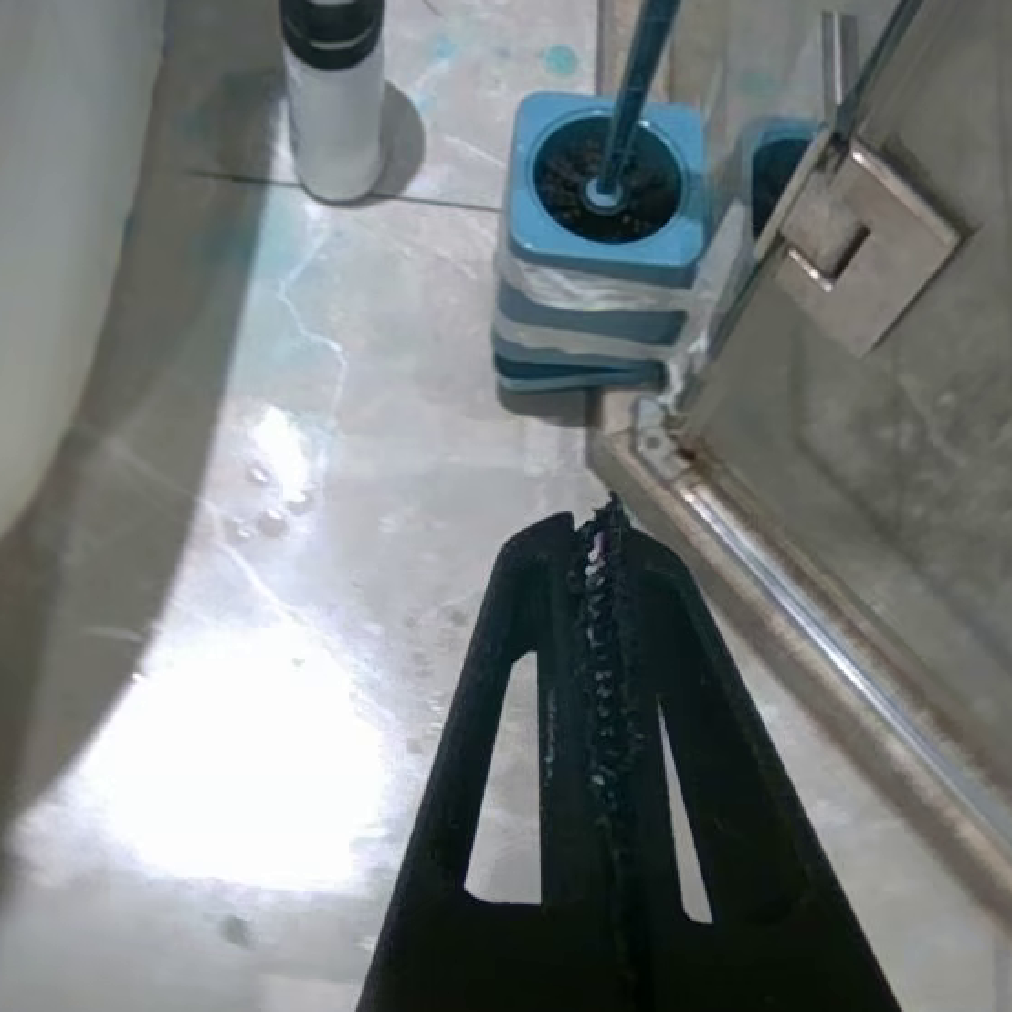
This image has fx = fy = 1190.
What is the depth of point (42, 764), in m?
0.66
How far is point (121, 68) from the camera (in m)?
0.74
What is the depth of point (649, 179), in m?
0.61
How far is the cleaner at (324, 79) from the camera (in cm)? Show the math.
Actual span ≈ 5.6 cm
Opposite edges: (285, 79), (384, 79)
Span in pixels = 384 − 285 = 99 px
Depth = focal length × actual span / span in pixels = 1190 × 5.6 / 99 = 67.3 cm
